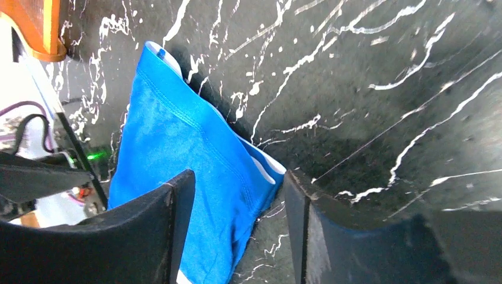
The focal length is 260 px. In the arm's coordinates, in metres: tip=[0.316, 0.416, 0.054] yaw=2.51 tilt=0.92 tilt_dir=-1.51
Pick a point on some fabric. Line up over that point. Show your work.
Fabric: at (178, 136)
Going straight down, the gripper lands at: (263, 165)
Offset right in the picture ≈ -0.082 m
Offset up in the picture ≈ 0.011 m
Picture right, in the arm's axes = (cos(yaw), sin(yaw)) = (cos(2.51), sin(2.51)) = (-0.807, 0.590)
Picture up, in the arm's axes = (-sin(yaw), cos(yaw)) = (-0.590, -0.807)
Move = offset right * picture right + offset up * picture up = -0.082 * (-0.807, 0.590) + 0.011 * (-0.590, -0.807) = (0.060, -0.057) m
Goal = tip + move = (0.316, 0.416) + (0.060, -0.057) = (0.376, 0.359) m
Length of the move = sqrt(0.060^2 + (-0.057)^2) = 0.083 m
Lined up already (within 0.02 m)? 0.083 >= 0.02, so no
